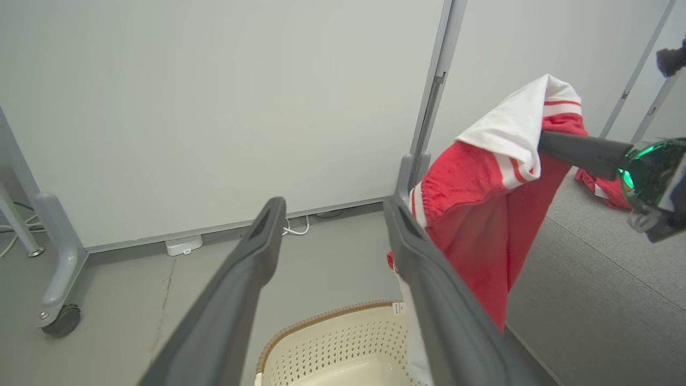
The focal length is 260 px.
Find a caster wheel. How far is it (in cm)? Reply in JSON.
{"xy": [67, 319], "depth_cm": 52.8}
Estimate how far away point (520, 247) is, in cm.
22.1
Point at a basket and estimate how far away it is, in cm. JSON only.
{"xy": [341, 347], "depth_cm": 51.1}
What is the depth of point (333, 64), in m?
0.663
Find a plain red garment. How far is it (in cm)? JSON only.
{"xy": [482, 194], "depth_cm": 17.9}
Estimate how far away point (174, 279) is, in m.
0.683
